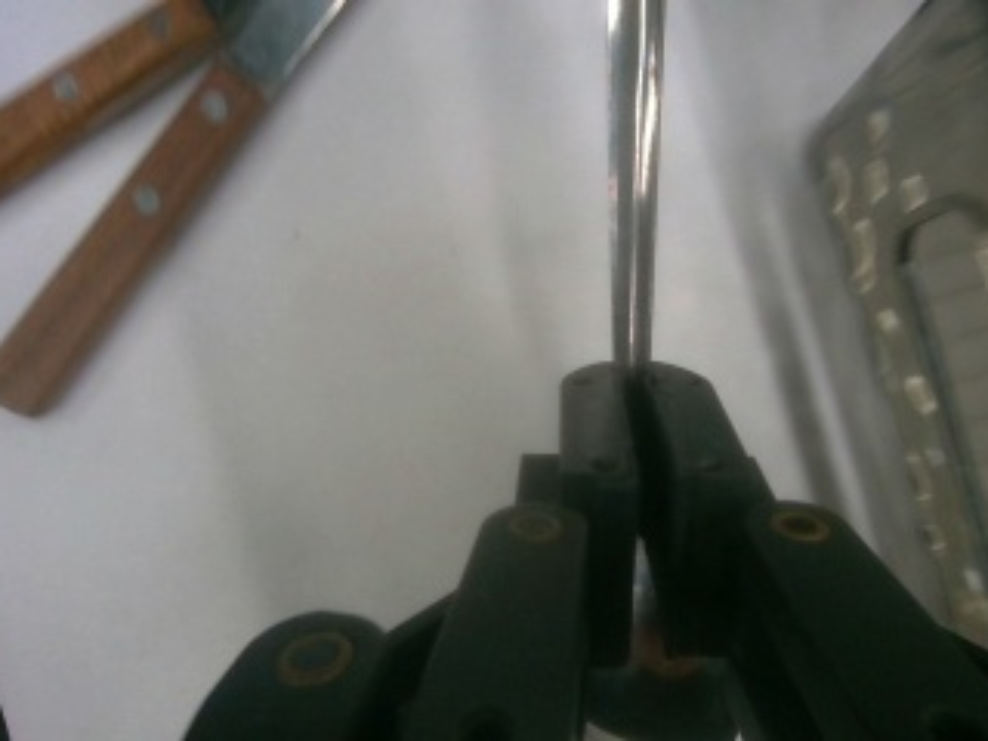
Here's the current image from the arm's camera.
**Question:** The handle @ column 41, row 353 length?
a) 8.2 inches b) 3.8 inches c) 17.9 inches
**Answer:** b

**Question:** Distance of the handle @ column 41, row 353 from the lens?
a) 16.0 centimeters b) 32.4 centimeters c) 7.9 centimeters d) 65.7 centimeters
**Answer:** a

